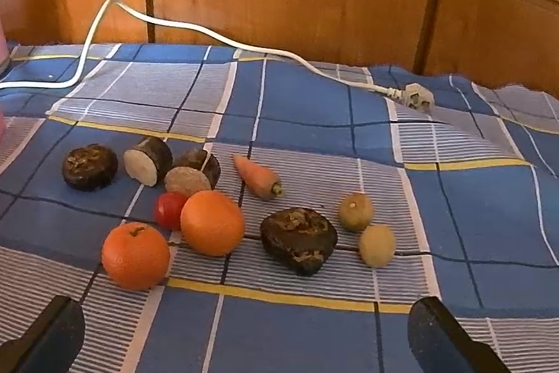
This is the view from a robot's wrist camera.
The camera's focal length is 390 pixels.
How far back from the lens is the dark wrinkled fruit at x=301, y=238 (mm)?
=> Approximately 230 mm.
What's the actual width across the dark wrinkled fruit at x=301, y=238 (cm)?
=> Approximately 4.5 cm.
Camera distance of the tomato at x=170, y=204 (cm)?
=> Approximately 25.4 cm.
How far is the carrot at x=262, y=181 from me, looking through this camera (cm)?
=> Approximately 28.5 cm.
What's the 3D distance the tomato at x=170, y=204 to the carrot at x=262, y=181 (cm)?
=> Approximately 7.0 cm.
